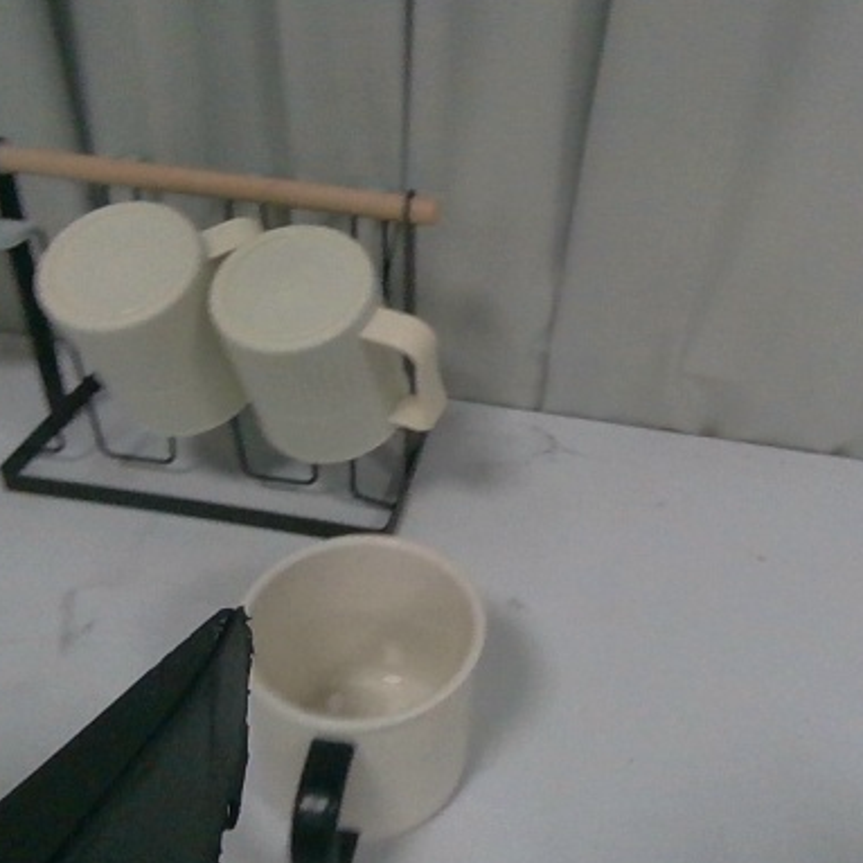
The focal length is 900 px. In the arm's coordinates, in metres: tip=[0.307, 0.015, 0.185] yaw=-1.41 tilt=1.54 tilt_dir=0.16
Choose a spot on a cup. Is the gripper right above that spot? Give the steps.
Cup: pixel (368, 627)
Where the gripper would land: below the picture
Gap right in the picture ≈ -0.053 m
Gap up in the picture ≈ 0.224 m
Picture right, in the arm's axes = (cos(yaw), sin(yaw)) = (cos(-1.41), sin(-1.41)) = (0.160, -0.987)
Picture up, in the arm's axes = (-sin(yaw), cos(yaw)) = (0.987, 0.160)
Move = gap right × picture right + gap up × picture up = -0.053 × (0.160, -0.987) + 0.224 × (0.987, 0.160) = (0.213, 0.088) m
New position = tip + move = (0.307, 0.015) + (0.213, 0.088) = (0.520, 0.103) m
Length of the move = √(0.213² + 0.088²) = 0.230 m
Lined up (within 0.02 m)? 0.230 ≥ 0.02, so no
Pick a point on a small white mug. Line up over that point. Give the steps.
Small white mug: pixel (125, 278)
Where the gripper would land: below the picture
Gap right in the picture ≈ -0.171 m
Gap up in the picture ≈ 0.295 m
Picture right, in the arm's axes = (cos(yaw), sin(yaw)) = (cos(-1.41), sin(-1.41)) = (0.160, -0.987)
Picture up, in the arm's axes = (-sin(yaw), cos(yaw)) = (0.987, 0.160)
Move = gap right × picture right + gap up × picture up = -0.171 × (0.160, -0.987) + 0.295 × (0.987, 0.160) = (0.264, 0.216) m
New position = tip + move = (0.307, 0.015) + (0.264, 0.216) = (0.571, 0.231) m
Length of the move = √(0.264² + 0.216²) = 0.341 m
Lined up before the move (within 0.02 m)? 0.341 ≥ 0.02, so no
